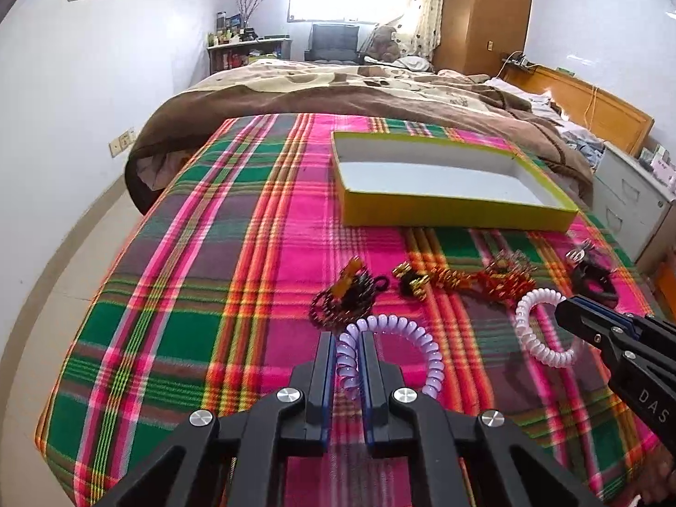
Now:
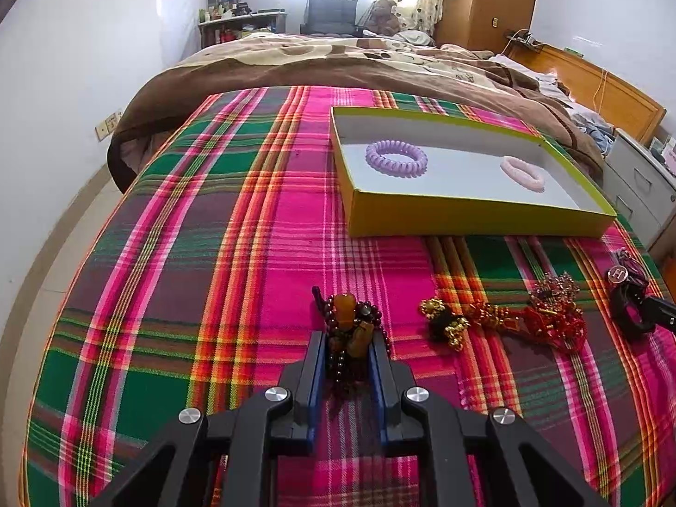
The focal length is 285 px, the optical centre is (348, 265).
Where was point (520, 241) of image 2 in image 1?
[483, 232]
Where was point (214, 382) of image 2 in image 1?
[241, 316]
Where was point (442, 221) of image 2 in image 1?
[413, 214]
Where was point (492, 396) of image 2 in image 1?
[451, 334]
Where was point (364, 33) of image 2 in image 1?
[366, 59]
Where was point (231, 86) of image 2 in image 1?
[243, 110]
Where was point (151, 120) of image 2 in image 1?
[168, 139]
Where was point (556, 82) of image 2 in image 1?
[549, 102]
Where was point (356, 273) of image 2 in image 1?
[347, 249]
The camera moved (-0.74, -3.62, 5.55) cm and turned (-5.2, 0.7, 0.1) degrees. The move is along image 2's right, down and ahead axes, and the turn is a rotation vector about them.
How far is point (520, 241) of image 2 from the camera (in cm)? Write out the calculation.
In image 1: (483, 232)
Lens distortion: too large to triangulate
Estimated depth ≈ 19.1 cm
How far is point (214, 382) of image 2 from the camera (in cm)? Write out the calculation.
In image 1: (241, 316)
Lens distortion: too large to triangulate
Estimated depth ≈ 11.0 cm
